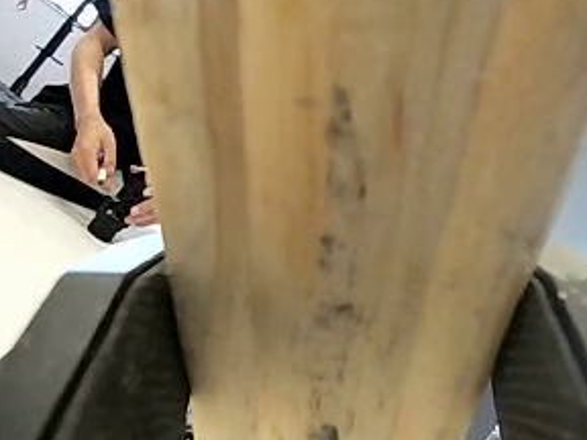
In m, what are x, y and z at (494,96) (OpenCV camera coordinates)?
(0.018, -0.011, 0.053)

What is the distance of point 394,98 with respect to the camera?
0.053 meters

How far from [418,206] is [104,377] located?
36mm

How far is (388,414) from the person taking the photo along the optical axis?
0.265ft

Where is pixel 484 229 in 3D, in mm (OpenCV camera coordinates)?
(19, 1, 60)

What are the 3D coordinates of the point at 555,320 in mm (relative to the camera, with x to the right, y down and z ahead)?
(28, 11, 64)

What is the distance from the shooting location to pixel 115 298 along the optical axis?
0.073m

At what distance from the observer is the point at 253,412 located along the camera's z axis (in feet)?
0.279

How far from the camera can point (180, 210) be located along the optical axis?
0.219ft

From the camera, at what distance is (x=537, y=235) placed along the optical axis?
0.204ft

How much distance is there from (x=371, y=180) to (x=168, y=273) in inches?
1.19

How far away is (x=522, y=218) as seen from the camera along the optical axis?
0.197 feet

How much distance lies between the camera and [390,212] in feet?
0.197

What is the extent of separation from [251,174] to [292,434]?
1.67 inches

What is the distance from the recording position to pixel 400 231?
61 millimetres
